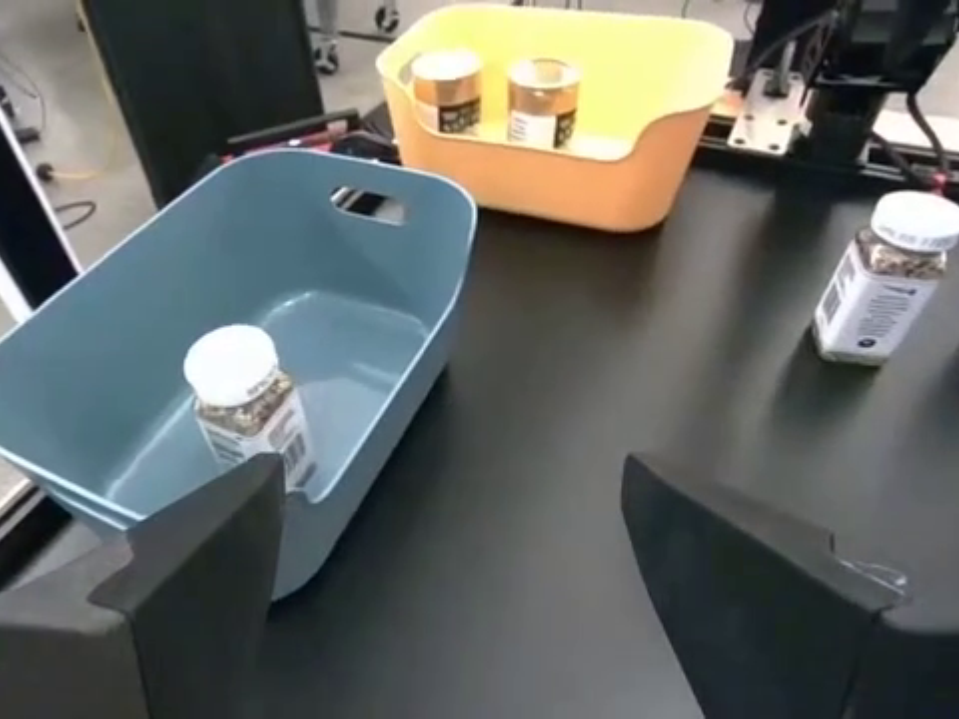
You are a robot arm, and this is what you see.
The approach-axis offset between the TCP and the white-lidded spice jar at (252,420) is 0.20 metres.
The side-to-side move that centers the gripper on the white-lidded spice jar at (252,420) is 0.08 metres left.
